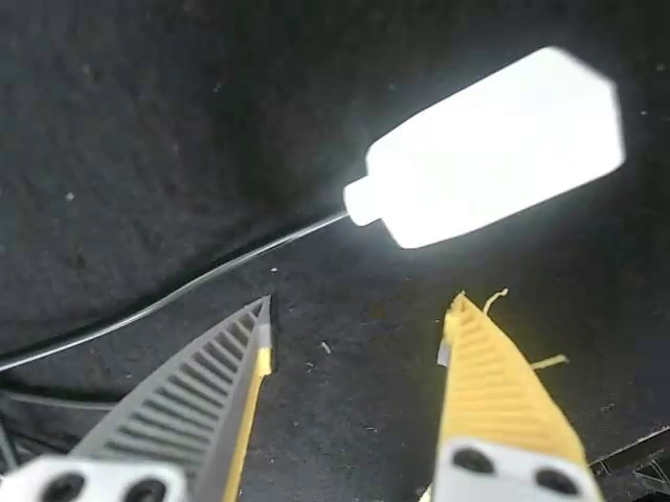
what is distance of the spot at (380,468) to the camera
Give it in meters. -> Depth: 0.199 m.
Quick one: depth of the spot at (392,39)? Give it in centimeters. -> It's 11.3 cm away.
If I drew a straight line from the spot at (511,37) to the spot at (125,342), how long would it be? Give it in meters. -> Around 0.142 m.
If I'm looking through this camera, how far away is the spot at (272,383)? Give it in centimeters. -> I'd say 17.0 cm.
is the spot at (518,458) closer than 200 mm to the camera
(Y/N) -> Y.
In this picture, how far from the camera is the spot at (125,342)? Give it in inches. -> The depth is 6.1 in.
